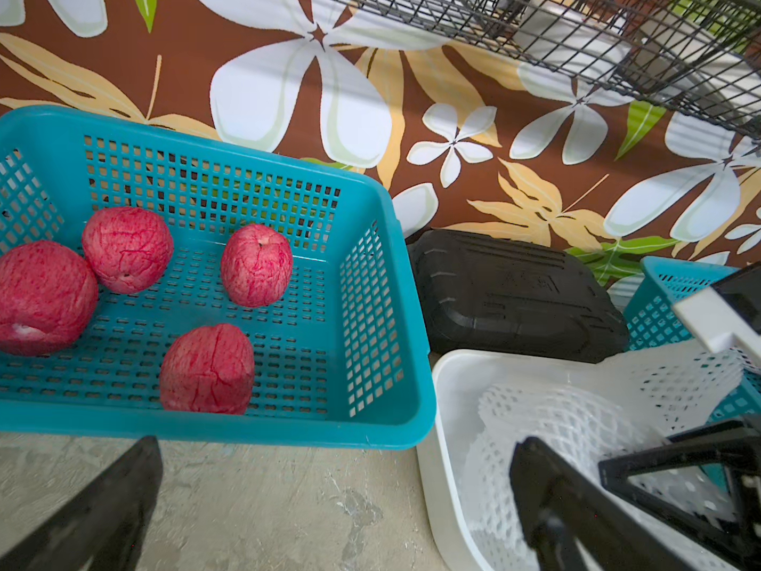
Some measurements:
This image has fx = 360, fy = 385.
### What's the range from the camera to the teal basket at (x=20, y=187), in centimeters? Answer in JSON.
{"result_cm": 30.3}

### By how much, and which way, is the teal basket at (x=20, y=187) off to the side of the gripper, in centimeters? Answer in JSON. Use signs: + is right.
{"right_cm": -27.0}

